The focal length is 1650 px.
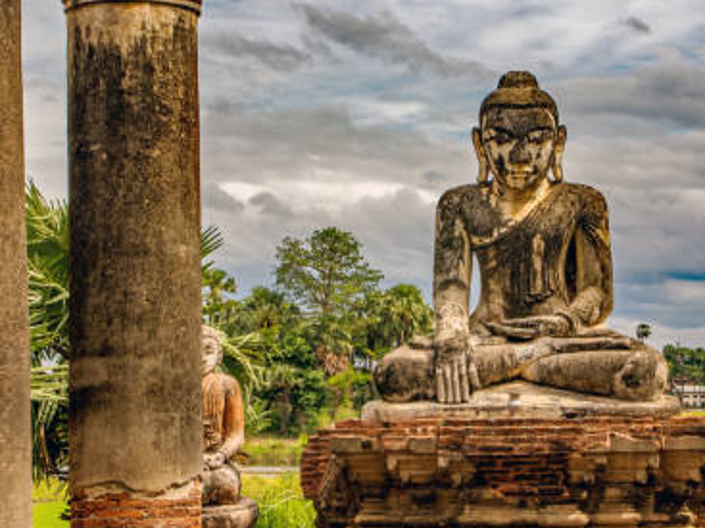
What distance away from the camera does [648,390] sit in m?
12.7

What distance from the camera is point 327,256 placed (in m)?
54.2

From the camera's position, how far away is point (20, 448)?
8.27 m

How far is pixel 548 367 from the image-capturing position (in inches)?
513

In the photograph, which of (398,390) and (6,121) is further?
(398,390)

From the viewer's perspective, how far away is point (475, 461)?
12.1 m

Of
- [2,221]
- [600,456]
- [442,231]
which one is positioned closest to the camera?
[2,221]

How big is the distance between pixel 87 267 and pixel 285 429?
38.2 meters

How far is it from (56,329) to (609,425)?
947cm

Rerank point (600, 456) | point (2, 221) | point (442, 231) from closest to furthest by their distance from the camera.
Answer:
1. point (2, 221)
2. point (600, 456)
3. point (442, 231)

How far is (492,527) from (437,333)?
199cm

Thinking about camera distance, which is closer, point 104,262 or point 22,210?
point 22,210

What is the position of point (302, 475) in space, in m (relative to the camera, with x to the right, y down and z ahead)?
(-0.44, 1.87, 14.70)

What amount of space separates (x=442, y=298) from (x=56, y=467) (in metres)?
8.79

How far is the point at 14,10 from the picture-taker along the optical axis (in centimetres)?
848

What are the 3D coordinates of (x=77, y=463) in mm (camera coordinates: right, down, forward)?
(-1991, 1449, 12125)

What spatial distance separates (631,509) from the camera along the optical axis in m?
12.2

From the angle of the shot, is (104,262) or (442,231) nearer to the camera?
(104,262)

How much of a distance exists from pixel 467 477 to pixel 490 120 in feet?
11.2

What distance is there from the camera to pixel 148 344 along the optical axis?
12.1 meters

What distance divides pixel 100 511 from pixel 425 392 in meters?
2.71

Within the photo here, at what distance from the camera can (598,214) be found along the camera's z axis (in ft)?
46.4

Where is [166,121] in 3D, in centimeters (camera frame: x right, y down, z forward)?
(-137, -105, 1222)
